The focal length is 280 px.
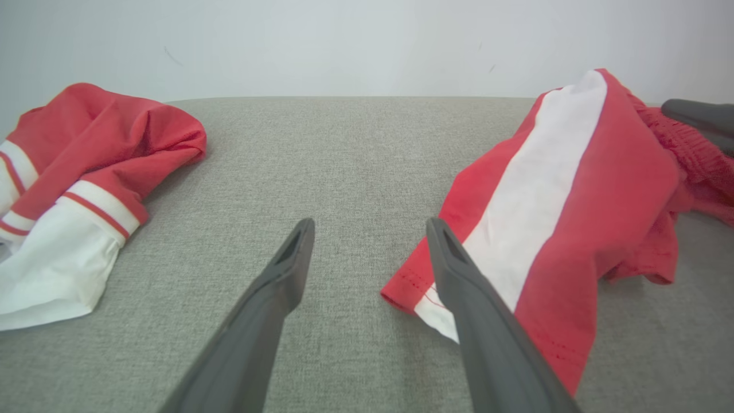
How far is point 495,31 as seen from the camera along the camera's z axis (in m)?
0.495

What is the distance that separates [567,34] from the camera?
497mm

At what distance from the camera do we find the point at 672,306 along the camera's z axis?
151 mm

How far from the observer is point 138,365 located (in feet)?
0.421

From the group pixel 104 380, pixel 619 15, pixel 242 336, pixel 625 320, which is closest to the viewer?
pixel 242 336

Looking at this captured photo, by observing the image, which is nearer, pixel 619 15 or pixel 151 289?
pixel 151 289

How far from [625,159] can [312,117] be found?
0.269m

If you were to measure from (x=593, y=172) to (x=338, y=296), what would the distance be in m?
0.157

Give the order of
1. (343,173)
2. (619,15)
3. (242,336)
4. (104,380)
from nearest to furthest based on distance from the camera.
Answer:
(242,336) < (104,380) < (343,173) < (619,15)

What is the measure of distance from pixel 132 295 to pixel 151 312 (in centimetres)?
2.0

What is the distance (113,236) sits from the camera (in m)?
0.164

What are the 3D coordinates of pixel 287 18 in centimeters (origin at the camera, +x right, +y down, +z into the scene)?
(-14.1, -35.1, 47.3)

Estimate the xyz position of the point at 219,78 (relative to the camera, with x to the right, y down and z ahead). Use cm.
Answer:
(-28.7, -27.3, 52.6)

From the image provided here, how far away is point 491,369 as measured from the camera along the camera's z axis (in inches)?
2.38

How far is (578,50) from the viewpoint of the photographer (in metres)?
0.515

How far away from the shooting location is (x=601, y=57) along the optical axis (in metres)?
0.523

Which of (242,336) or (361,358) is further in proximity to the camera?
(361,358)

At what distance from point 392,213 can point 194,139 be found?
18.0cm

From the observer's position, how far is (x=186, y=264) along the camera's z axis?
0.541 feet

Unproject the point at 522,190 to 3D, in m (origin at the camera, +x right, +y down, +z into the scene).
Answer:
(0.090, -0.017, 0.161)

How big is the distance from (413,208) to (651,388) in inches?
6.11

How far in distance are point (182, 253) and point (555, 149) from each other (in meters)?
0.237
